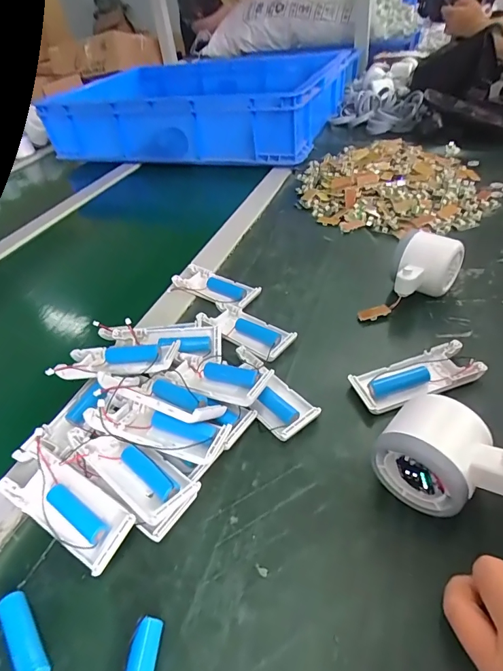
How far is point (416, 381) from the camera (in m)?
0.328
